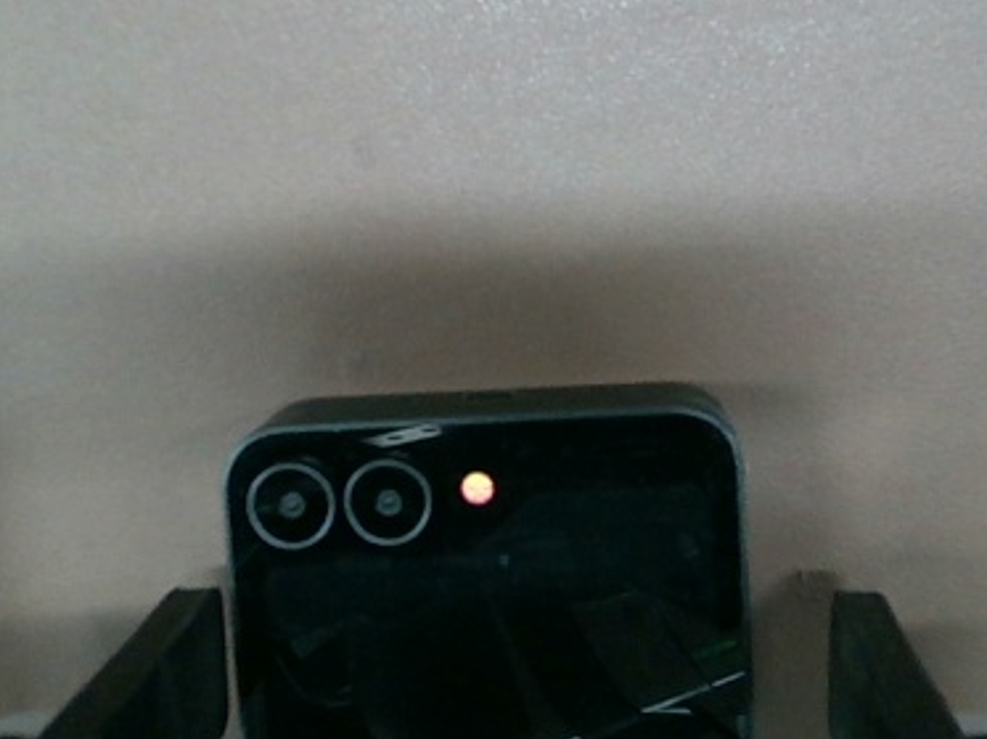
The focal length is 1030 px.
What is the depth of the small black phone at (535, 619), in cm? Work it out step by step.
True size ≈ 6.9 cm
Opposite edges: (231, 619), (747, 619)
Apparent size = 747 - 231 = 516 px
Depth = focal length * true size / apparent size = 1030 * 6.9 / 516 = 13.8 cm
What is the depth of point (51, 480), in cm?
15.2
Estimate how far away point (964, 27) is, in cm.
14.5
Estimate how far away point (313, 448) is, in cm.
13.4
